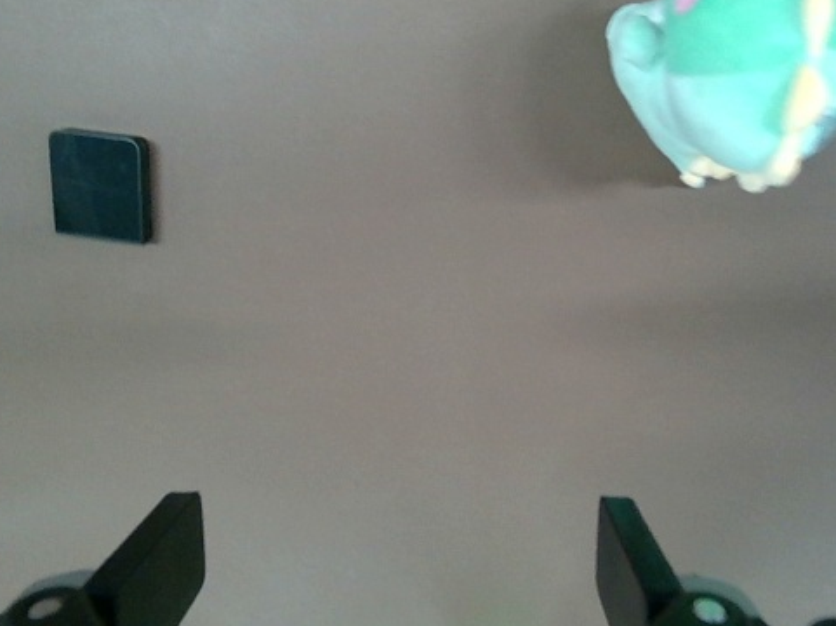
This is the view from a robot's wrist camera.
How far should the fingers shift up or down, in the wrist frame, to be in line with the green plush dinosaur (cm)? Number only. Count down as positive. -14.6
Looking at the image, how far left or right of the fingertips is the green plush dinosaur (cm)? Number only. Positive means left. -15.4
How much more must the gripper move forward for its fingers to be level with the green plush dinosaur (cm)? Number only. 15.8
